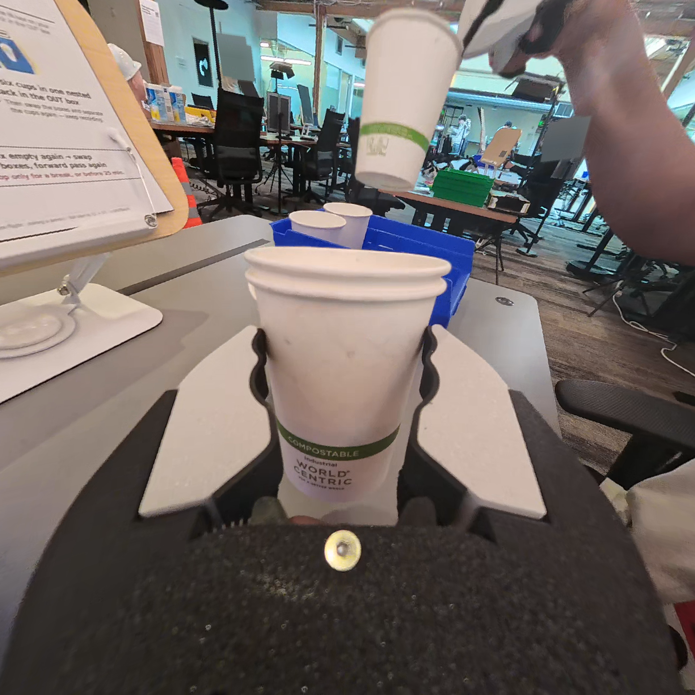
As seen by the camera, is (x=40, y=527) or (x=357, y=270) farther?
(x=40, y=527)

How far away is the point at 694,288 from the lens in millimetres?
2184

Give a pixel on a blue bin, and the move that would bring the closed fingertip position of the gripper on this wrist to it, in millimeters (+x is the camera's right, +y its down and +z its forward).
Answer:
(413, 240), offset (126, -191, 406)

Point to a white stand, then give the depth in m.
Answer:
(109, 319), 0.363 m

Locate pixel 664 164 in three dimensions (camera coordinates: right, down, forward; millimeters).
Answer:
(372, -214, 342)

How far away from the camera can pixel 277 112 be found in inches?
115.00

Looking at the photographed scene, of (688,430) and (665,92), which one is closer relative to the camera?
(688,430)

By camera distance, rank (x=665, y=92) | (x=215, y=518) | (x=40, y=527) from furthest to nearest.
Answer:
(x=665, y=92)
(x=40, y=527)
(x=215, y=518)

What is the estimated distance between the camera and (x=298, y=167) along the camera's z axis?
3.522 m

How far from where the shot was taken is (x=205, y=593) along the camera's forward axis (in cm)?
4.4

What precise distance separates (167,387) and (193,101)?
6381 millimetres

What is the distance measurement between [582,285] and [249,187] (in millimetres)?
3734

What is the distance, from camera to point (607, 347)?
1.974 metres

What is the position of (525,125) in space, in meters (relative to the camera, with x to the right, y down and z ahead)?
(2.987, -3.735, 4.896)

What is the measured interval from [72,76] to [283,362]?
14.63 inches

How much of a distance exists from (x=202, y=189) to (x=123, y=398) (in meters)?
4.157

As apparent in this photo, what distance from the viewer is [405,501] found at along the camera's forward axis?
0.230 meters

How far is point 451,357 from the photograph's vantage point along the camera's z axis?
10.2 cm

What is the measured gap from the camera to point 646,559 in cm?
29.5
